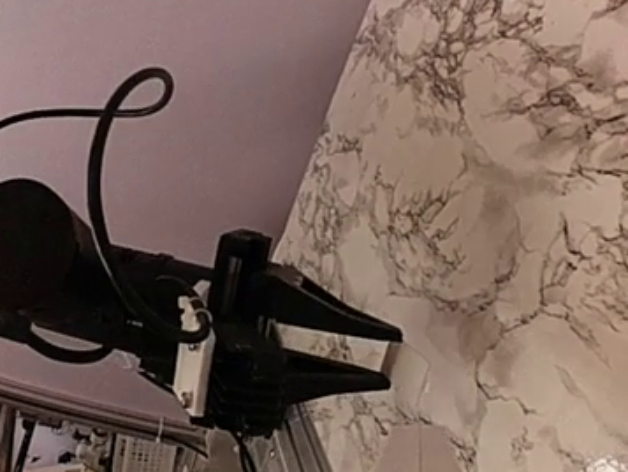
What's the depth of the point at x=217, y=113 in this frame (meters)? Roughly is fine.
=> 0.79 meters
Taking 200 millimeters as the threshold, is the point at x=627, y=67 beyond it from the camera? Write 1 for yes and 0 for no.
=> 1
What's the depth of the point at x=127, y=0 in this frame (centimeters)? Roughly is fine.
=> 73 centimeters
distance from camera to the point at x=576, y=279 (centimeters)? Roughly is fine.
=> 26 centimeters
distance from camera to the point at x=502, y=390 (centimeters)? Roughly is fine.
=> 29 centimeters
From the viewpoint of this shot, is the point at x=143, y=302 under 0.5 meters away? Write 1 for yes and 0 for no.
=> 1
